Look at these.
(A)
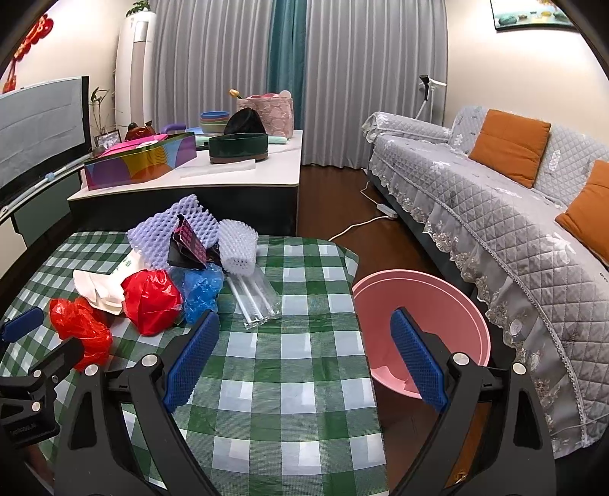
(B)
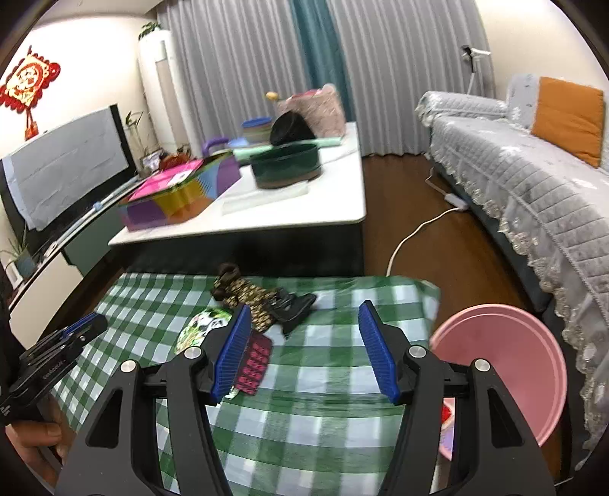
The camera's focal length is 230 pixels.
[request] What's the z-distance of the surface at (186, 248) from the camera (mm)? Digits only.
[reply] 374
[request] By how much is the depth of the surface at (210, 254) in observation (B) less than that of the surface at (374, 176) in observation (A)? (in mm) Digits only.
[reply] 1210
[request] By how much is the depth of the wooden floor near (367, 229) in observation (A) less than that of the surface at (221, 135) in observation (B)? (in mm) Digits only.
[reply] 878
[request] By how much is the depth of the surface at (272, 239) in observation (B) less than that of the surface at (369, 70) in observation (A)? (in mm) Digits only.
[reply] 1290
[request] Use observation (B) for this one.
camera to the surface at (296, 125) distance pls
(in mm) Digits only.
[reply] 627
